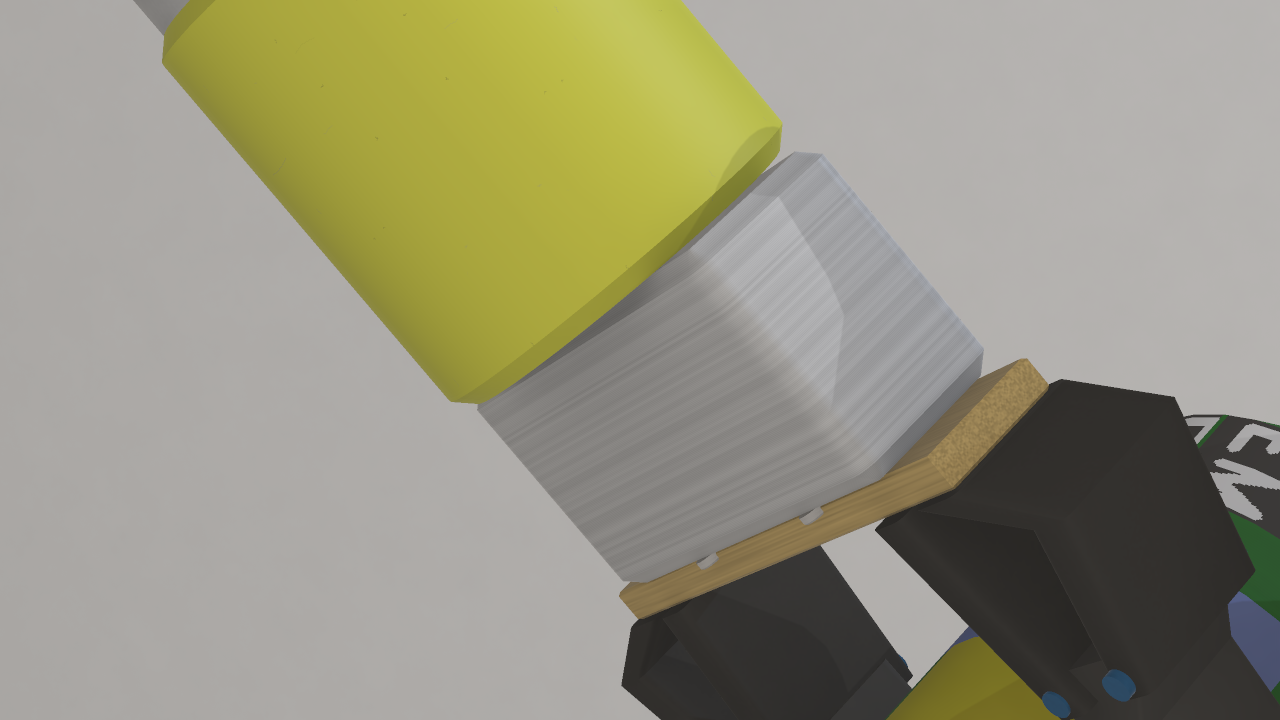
Tell me the distance between the camera and pixel (1254, 603). In inches, please.

Approximately 17.4 inches.

Estimate, in the real 3D scene, the distance from pixel (422, 122) to pixel (1096, 466). In inches, please.

Approximately 4.2 inches.

From where the camera stands, is pixel (646, 638) or pixel (1096, 466) closer?

Pixel (1096, 466).

Camera distance of pixel (1058, 53)? In inches, please.

Approximately 120.8 inches.

